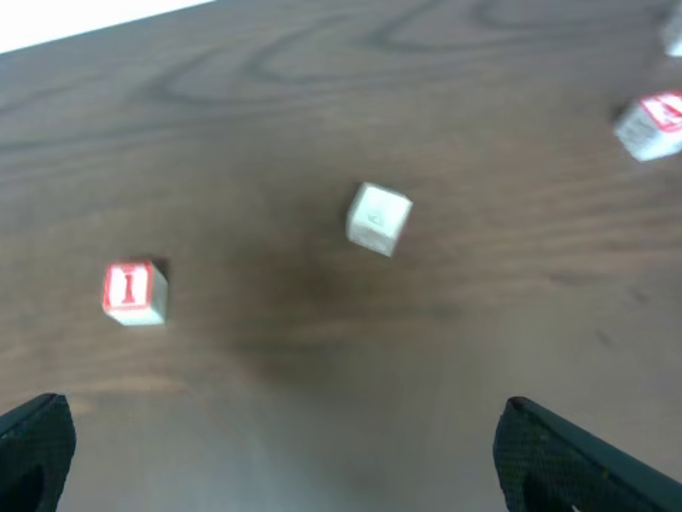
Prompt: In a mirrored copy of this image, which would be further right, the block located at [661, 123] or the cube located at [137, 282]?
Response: the cube

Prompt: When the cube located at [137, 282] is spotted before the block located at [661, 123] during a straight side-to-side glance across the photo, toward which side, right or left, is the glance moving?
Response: right

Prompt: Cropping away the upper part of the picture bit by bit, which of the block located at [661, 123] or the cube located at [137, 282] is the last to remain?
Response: the cube

